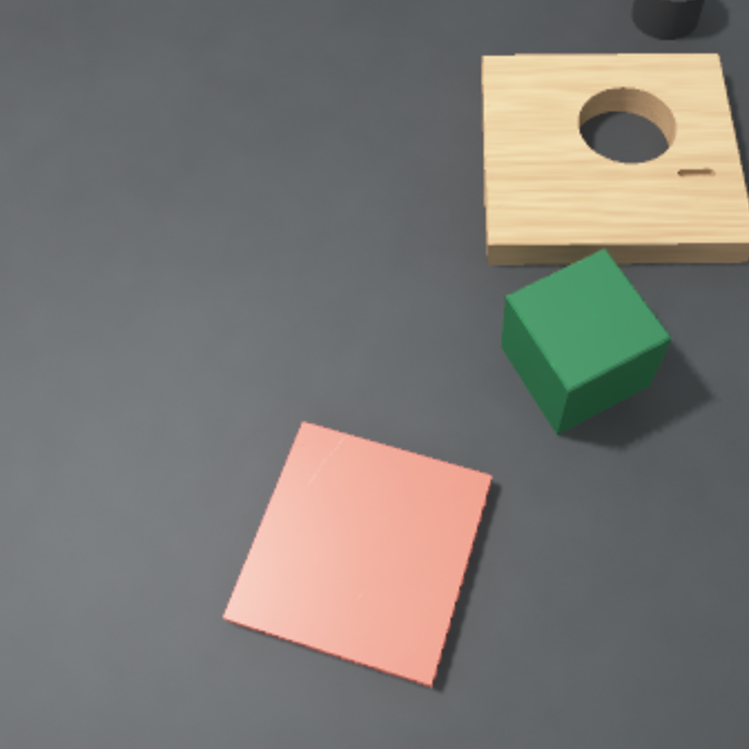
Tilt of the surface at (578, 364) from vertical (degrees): 90°
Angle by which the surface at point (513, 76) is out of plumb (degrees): 90°
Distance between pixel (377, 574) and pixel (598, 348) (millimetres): 98 millimetres
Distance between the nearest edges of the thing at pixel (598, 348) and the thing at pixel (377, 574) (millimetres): 28 millimetres
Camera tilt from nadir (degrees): 25°
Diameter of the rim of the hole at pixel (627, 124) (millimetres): 39 millimetres
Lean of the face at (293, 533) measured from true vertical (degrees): 90°
